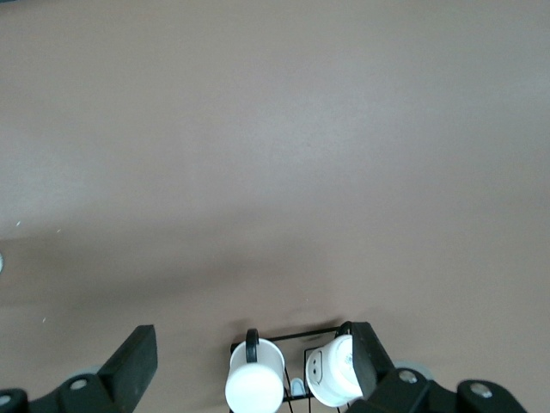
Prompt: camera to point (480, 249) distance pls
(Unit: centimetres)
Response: 62.7

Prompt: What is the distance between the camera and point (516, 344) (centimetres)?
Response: 65.6

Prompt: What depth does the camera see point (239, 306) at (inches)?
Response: 24.8

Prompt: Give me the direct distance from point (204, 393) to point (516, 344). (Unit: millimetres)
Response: 626

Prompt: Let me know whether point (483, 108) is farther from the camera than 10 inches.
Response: yes

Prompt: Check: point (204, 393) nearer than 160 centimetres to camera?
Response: yes

